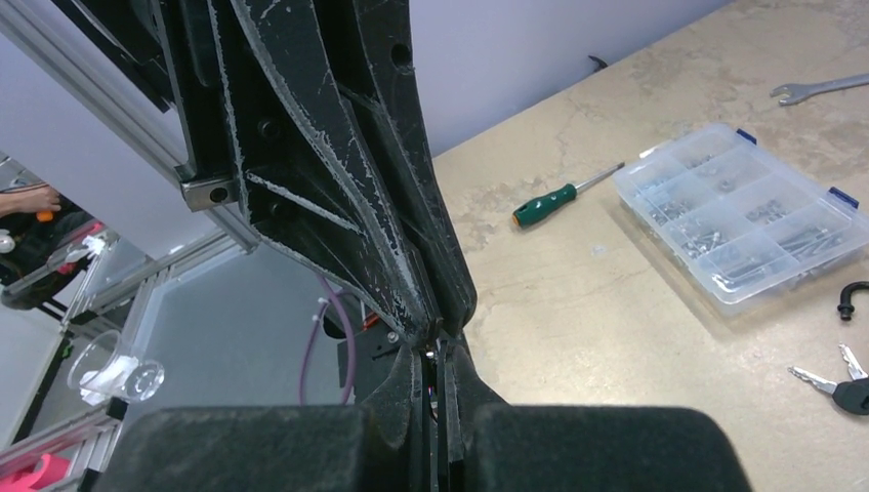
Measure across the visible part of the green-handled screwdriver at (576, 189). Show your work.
Real span ≈ 16.0 cm
Edges: (514, 221), (623, 166)
Span in pixels = sqrt((623 - 514)^2 + (221 - 166)^2) = 122 px
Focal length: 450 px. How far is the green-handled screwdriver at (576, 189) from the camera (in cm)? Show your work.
Distance = focal length * real span / span in pixels = 450 * 16.0 / 122 = 59.0 cm
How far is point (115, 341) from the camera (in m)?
0.786
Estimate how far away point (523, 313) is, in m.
0.501
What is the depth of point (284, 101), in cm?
11.2
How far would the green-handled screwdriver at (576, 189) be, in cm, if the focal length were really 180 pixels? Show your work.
Distance = focal length * real span / span in pixels = 180 * 16.0 / 122 = 23.6 cm
